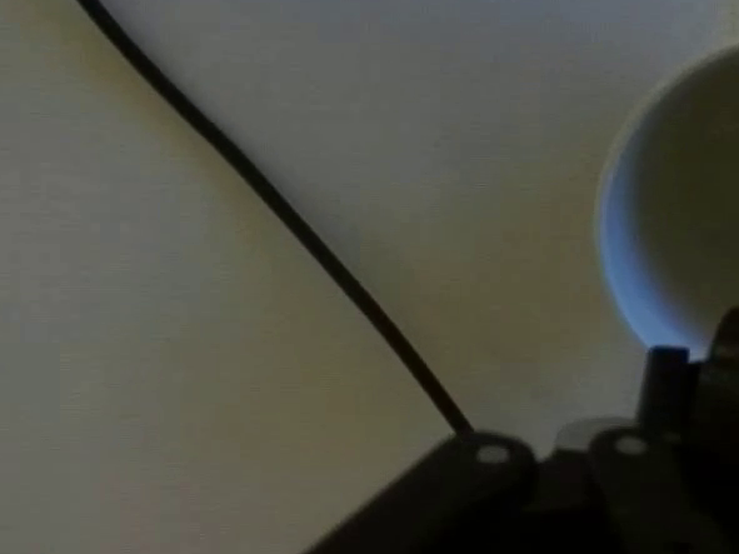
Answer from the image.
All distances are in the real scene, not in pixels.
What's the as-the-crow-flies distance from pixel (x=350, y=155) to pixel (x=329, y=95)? 2.2 cm.
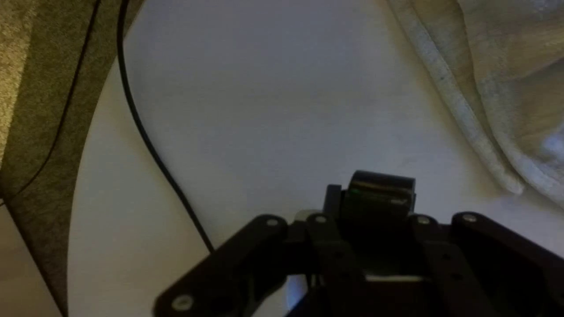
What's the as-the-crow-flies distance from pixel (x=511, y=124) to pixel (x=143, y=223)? 38.2 cm.
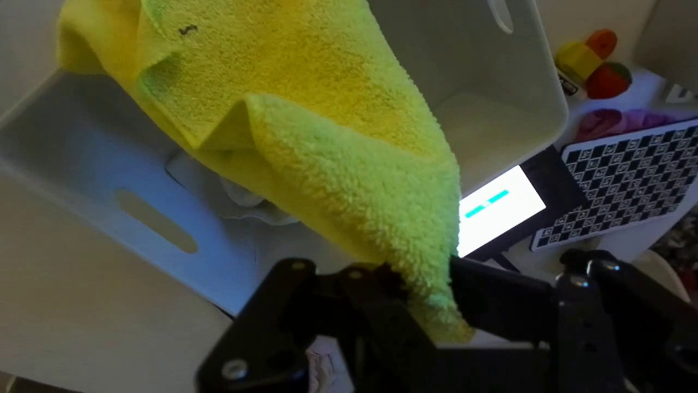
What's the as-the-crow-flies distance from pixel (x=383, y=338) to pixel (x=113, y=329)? 69.1 cm.
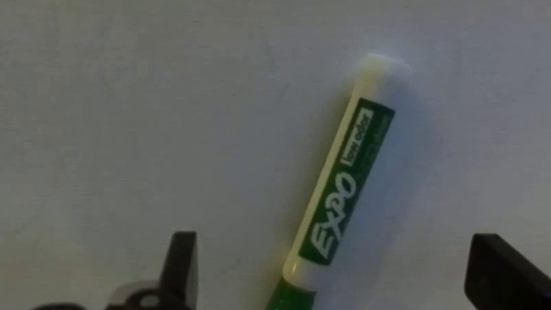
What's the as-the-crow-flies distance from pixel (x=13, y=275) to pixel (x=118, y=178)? 6.2 cm.
